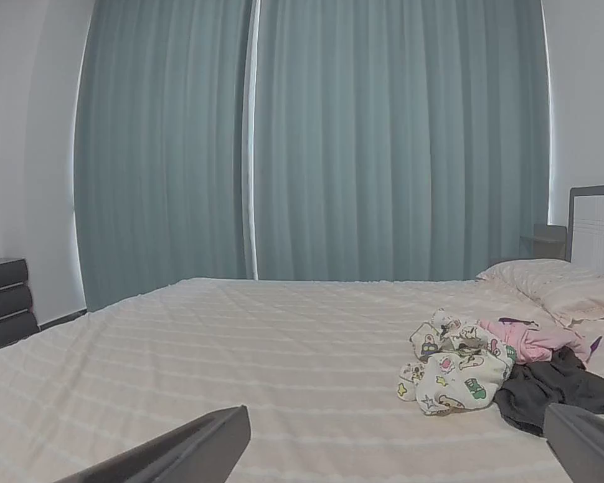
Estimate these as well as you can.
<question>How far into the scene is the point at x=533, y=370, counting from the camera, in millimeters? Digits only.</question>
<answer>473</answer>
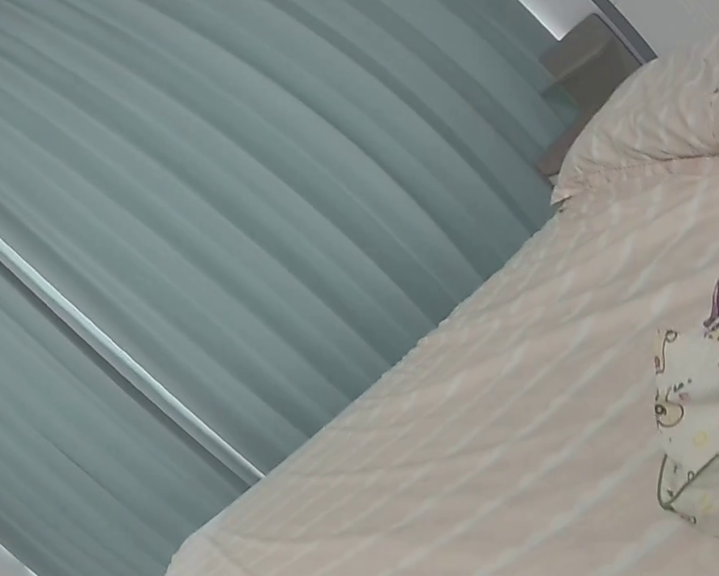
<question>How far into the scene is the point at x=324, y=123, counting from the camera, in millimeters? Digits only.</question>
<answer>1328</answer>
